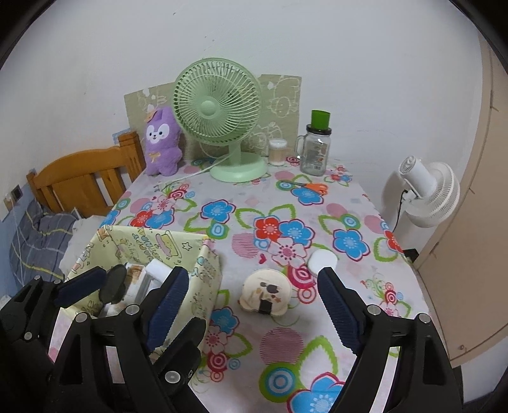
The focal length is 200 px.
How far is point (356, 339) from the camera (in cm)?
6.1
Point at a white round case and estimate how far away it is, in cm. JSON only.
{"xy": [323, 261], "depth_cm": 29.9}
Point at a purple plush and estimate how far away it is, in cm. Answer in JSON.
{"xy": [162, 140], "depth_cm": 51.4}
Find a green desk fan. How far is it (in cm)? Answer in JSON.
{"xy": [219, 111], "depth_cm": 36.2}
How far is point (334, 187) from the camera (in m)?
0.499
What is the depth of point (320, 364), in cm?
19.0
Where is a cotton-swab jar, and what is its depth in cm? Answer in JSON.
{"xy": [278, 152], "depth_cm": 57.0}
